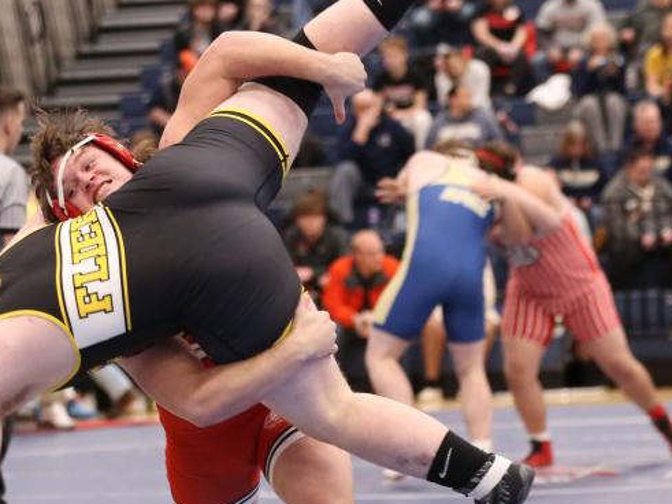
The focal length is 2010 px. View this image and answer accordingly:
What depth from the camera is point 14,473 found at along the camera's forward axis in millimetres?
10938

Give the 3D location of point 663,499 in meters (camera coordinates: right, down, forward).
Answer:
(1.40, 1.06, 8.66)

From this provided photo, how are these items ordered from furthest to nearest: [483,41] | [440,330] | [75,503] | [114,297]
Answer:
[483,41] > [440,330] > [75,503] > [114,297]

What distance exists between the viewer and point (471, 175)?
9.28 m

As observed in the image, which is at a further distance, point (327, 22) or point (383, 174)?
point (383, 174)

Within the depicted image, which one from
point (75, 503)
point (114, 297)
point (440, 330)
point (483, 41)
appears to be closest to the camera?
point (114, 297)

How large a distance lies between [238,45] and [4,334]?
2.96 ft

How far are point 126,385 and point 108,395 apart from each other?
30 centimetres

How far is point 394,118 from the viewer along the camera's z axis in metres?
16.1

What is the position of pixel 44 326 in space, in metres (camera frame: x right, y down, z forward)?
(-0.59, 0.15, 4.07)

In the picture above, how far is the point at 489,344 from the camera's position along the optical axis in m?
14.8

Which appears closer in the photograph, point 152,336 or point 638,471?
point 152,336

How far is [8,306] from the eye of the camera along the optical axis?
4.11m

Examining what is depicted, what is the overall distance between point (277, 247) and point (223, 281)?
0.61 ft

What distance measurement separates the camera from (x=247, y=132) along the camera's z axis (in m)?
4.40

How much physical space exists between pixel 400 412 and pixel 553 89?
1325 centimetres

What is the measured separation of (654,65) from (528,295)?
302 inches

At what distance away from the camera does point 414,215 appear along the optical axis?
367 inches

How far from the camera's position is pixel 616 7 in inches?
745

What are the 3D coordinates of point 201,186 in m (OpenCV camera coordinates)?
(-0.28, -0.14, 4.17)

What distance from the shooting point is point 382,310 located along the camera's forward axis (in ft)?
31.0

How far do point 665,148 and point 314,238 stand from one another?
9.65 ft

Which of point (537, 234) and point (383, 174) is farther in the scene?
point (383, 174)
